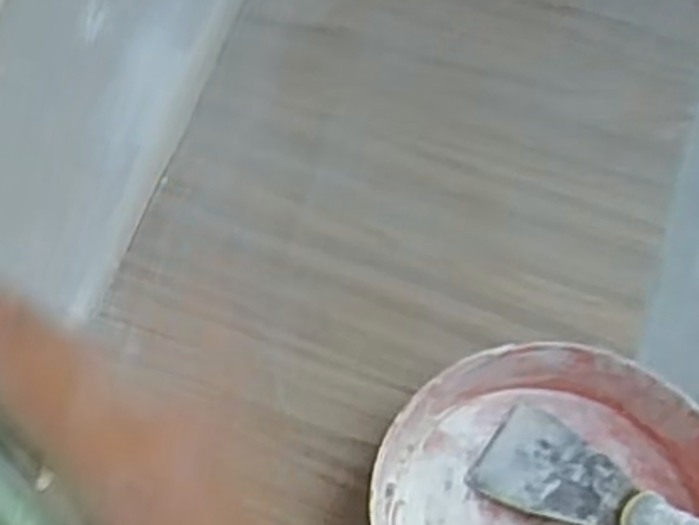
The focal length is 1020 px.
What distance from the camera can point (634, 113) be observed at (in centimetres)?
70.6

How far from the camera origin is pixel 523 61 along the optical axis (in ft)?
2.33

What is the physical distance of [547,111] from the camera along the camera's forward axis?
2.280 ft

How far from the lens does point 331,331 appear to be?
24.07 inches

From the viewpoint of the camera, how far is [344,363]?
0.60 m

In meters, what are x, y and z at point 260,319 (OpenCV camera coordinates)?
(-0.054, 0.035, 0.611)

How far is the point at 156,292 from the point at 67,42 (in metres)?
0.21

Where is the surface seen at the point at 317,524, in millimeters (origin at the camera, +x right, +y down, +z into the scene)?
(-18, 147, 560)

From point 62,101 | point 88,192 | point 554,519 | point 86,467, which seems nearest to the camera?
point 86,467

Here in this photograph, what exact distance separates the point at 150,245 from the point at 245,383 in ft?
0.34

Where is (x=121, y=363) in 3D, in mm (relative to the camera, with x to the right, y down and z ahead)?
(-133, 59, 584)

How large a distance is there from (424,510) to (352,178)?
0.720 ft

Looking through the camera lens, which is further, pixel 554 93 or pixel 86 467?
pixel 554 93

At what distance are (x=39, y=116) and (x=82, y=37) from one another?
4.6 cm

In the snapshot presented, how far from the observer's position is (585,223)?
66.5 centimetres

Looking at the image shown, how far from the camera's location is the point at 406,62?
2.307 ft

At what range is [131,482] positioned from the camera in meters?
0.21

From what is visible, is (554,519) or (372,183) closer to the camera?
(554,519)

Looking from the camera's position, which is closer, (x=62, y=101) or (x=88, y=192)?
(x=62, y=101)

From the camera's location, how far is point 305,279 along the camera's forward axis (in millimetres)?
625

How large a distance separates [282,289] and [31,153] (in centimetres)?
22.6

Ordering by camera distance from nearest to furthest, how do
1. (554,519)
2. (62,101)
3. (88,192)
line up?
(62,101) → (88,192) → (554,519)

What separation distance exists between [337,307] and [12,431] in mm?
420
